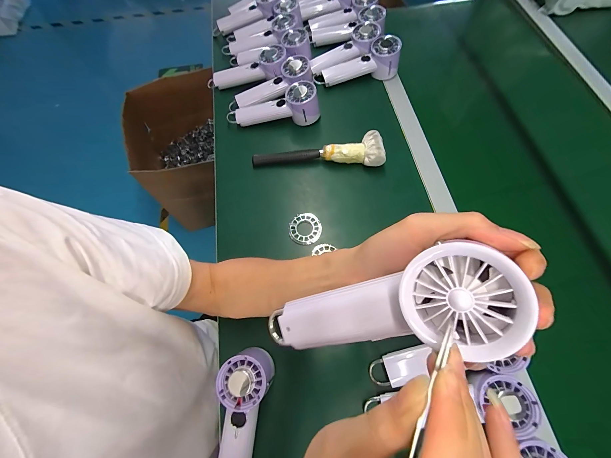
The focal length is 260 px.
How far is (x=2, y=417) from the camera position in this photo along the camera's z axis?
0.497 ft

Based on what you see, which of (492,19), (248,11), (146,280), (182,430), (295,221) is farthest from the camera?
(492,19)

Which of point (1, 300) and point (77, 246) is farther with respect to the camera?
point (77, 246)

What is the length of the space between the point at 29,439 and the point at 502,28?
4.464ft

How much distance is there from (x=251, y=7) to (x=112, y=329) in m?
0.82

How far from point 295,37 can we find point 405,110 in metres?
0.32

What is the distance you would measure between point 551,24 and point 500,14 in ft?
0.62

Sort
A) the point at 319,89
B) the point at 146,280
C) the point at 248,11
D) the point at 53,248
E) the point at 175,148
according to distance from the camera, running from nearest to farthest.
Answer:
the point at 53,248
the point at 146,280
the point at 319,89
the point at 248,11
the point at 175,148

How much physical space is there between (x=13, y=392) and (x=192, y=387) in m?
0.20

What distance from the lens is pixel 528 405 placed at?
0.31 metres

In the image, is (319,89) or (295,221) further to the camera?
(319,89)

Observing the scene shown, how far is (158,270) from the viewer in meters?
0.27

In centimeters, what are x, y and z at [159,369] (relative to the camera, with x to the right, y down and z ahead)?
(-15.1, 14.6, 27.3)

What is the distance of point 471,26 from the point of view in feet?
3.20

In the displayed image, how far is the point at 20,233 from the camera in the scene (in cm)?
18.2

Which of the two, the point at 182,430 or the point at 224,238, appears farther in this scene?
the point at 224,238

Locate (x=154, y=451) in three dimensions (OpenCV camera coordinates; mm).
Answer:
(-142, 210, 249)

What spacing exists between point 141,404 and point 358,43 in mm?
745

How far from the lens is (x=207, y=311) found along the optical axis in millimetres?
359

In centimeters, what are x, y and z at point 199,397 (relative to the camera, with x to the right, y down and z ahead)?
(-14.2, 22.5, 35.3)

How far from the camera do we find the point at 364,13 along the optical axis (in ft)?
2.10

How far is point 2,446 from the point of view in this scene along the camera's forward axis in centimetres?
14.6

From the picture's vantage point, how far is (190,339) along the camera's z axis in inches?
13.56
